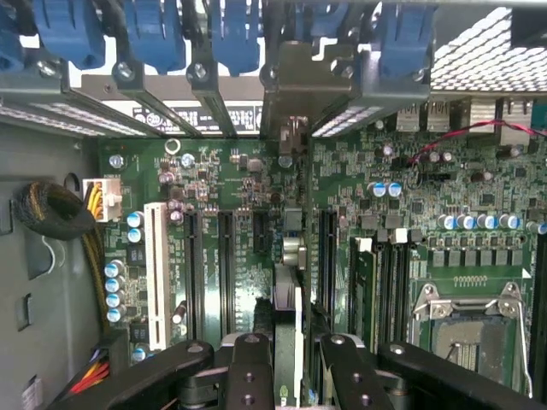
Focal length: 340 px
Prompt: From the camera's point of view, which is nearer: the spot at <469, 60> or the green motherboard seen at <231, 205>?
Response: The spot at <469, 60> is nearer the lens.

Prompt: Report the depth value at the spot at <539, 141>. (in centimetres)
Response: Maybe 21.1 centimetres.

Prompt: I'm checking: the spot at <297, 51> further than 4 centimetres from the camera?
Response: yes

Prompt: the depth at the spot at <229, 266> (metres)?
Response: The depth is 0.207 metres.

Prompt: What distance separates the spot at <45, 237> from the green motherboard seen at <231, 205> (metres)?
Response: I'd say 0.096 metres.

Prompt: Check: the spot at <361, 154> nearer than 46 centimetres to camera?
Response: yes

